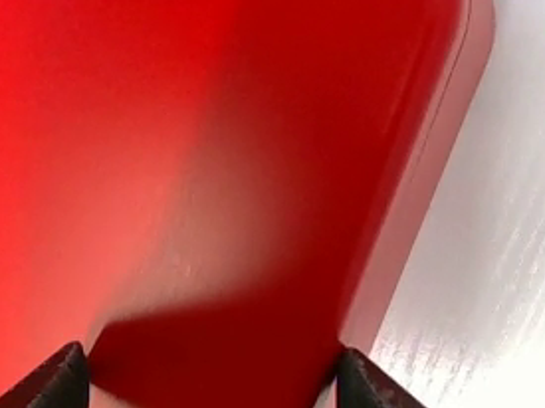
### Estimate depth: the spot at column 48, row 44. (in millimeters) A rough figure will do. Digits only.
141

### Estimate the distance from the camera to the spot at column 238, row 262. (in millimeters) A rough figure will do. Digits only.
133

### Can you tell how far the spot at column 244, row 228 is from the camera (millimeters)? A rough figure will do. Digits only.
133

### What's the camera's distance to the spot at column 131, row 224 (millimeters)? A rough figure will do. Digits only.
138

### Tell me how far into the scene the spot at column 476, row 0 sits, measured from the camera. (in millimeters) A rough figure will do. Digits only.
142

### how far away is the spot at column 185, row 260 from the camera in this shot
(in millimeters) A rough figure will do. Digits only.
136

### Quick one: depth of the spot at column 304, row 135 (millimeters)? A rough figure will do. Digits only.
129

